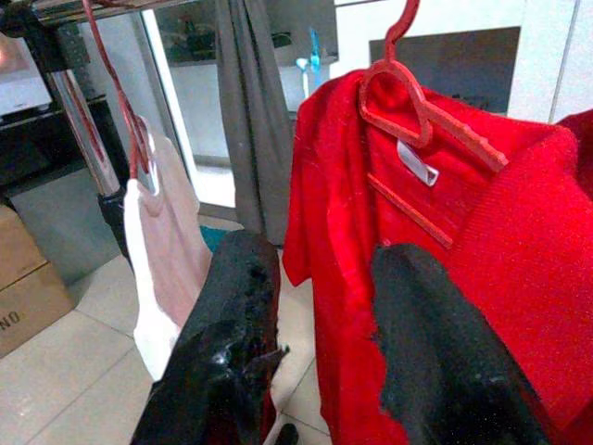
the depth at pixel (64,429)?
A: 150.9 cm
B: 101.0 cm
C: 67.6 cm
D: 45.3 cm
B
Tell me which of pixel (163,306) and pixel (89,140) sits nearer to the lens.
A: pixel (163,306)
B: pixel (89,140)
A
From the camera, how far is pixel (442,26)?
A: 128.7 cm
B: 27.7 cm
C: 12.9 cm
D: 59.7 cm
D
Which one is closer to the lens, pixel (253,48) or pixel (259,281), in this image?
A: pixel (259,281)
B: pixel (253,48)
A
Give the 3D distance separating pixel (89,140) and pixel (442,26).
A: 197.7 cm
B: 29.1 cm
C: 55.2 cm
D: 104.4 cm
C
